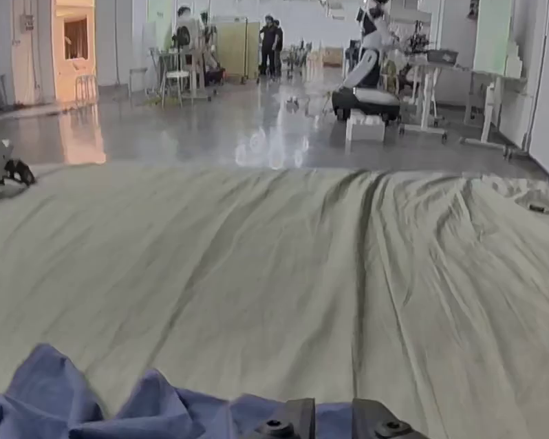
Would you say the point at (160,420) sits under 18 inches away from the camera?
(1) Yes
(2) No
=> 1
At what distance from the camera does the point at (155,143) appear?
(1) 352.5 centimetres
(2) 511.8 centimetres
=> 1
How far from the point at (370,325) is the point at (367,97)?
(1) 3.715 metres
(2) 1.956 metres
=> 1
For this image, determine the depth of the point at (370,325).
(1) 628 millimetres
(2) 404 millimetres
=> 2
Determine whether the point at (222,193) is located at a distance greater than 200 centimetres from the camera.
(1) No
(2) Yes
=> 1
